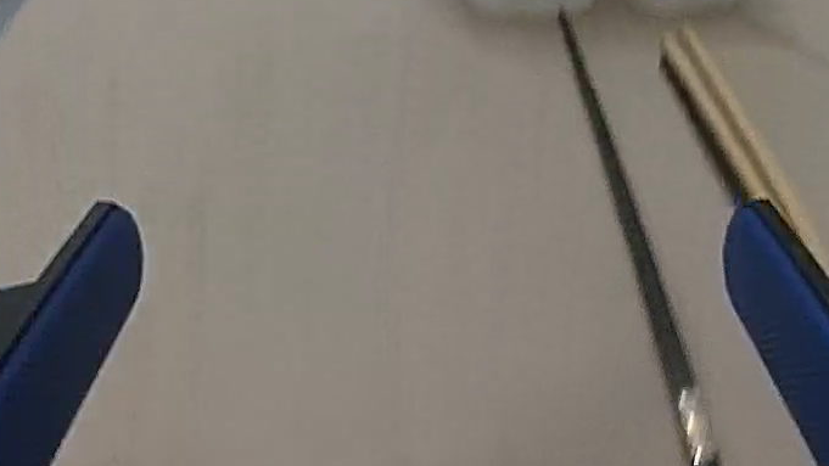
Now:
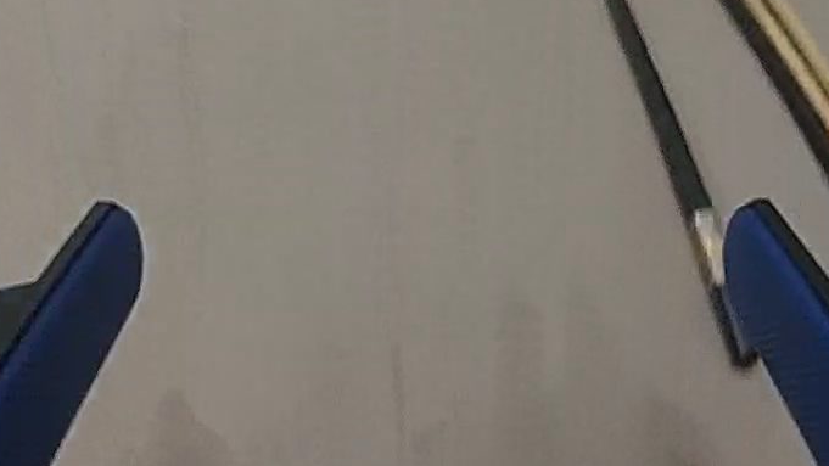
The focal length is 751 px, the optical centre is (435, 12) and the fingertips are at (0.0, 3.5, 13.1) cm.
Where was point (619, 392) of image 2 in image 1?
out of view
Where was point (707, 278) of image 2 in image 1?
[689, 456]
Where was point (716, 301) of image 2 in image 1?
out of view
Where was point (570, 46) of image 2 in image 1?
[570, 223]
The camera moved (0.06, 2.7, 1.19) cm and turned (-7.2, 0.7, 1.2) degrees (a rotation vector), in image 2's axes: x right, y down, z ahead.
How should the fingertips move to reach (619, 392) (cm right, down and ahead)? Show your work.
Match in image 1: out of view, so can't triangulate
Depth ≈ 13.9 cm
Right of the camera ≈ 3.8 cm
Down from the camera ≈ 7.9 cm
From the fingertips = (right, down, depth) − fingertips = (3.8, 7.9, 13.9) − (0.0, 3.5, 13.1) = (3.8, 4.4, 0.8) cm
Between the fingers? no
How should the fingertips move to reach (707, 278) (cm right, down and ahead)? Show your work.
Match in image 1: (689, 456)
Lens distortion: too large to triangulate
Depth ≈ 15.9 cm
Right of the camera ≈ 6.4 cm
Down from the camera ≈ 6.2 cm
From the fingertips = (right, down, depth) − fingertips = (6.4, 6.2, 15.9) − (0.0, 3.5, 13.1) = (6.4, 2.7, 2.8) cm
Between the fingers? no
